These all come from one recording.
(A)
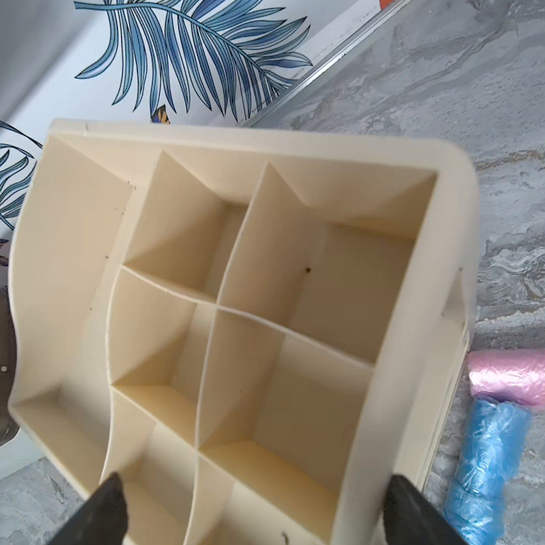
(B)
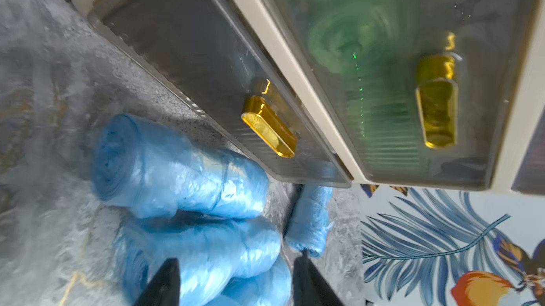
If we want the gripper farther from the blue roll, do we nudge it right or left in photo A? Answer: left
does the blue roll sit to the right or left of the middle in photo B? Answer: left
